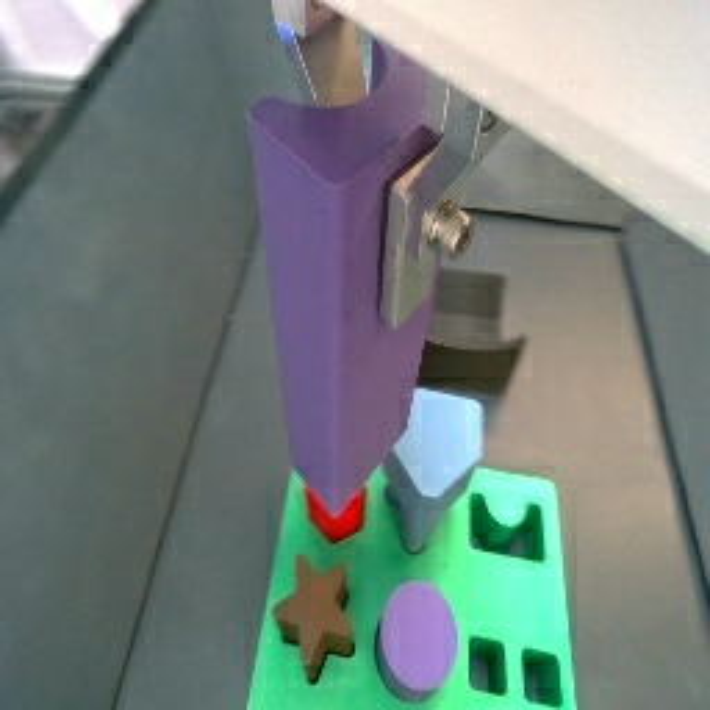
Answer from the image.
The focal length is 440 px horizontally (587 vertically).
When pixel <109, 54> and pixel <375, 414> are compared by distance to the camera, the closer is pixel <375, 414>.
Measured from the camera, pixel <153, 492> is 40.8 cm away.
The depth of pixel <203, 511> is 42.2 cm.
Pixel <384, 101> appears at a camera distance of 14.3 cm.
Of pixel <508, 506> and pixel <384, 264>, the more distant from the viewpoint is pixel <508, 506>.
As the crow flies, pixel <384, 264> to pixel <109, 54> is 49.8 cm.
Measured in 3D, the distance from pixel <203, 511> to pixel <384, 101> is 36.3 cm.
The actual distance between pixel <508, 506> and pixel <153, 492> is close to 32.3 cm.
